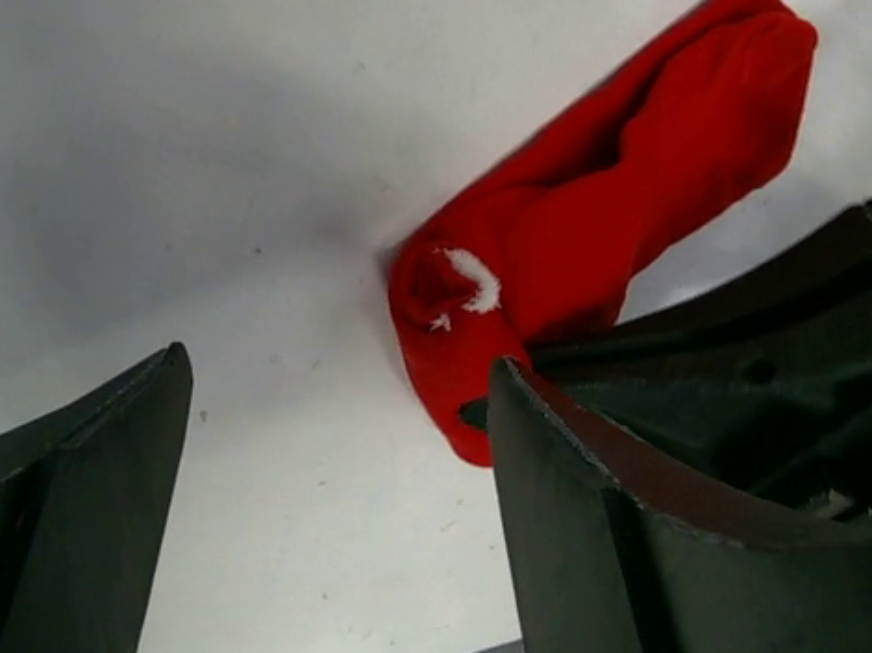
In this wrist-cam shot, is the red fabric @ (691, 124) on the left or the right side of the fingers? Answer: Right.
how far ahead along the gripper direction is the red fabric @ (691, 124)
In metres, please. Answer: 0.093 m.
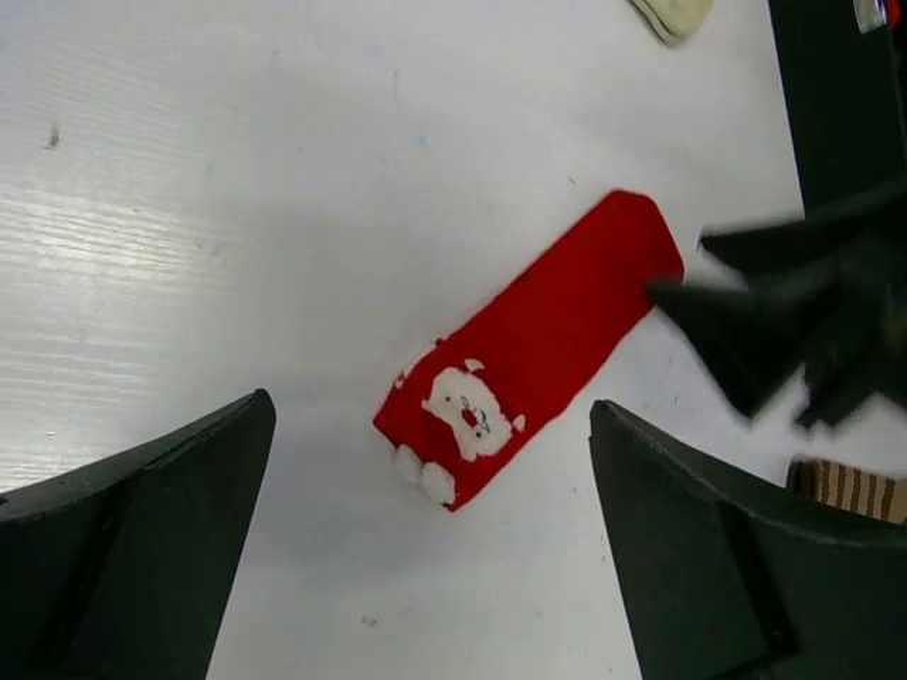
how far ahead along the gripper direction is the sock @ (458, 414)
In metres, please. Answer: 0.093 m.
